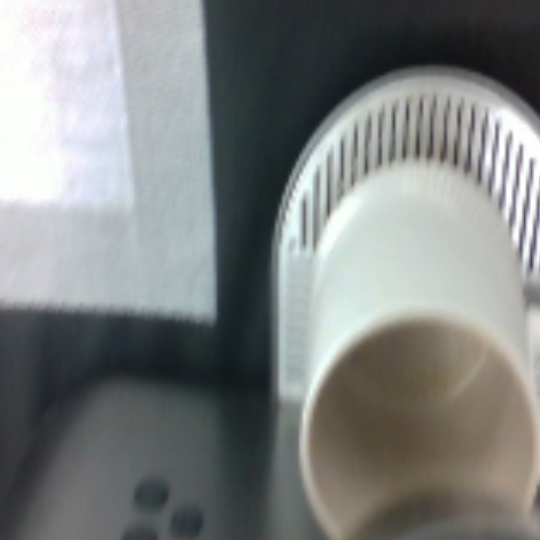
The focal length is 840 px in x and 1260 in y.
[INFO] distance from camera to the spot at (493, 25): 38.2 centimeters
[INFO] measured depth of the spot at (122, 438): 42.5 centimeters
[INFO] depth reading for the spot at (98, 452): 41.8 centimeters
